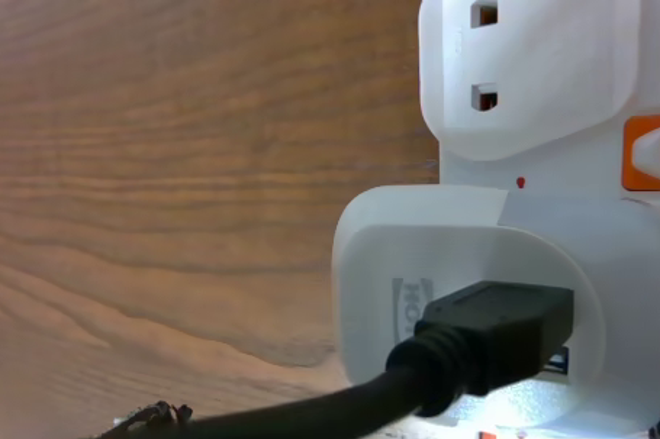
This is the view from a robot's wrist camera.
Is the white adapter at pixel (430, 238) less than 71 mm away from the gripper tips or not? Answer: yes
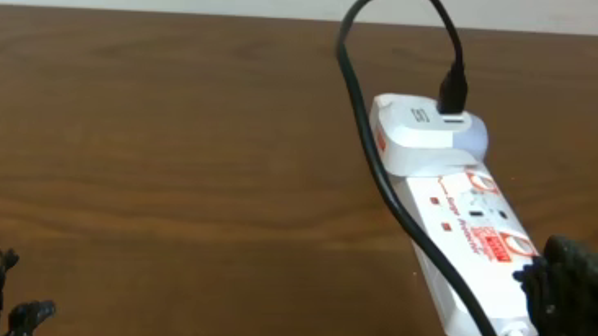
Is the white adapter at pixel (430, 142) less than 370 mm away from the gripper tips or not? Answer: yes
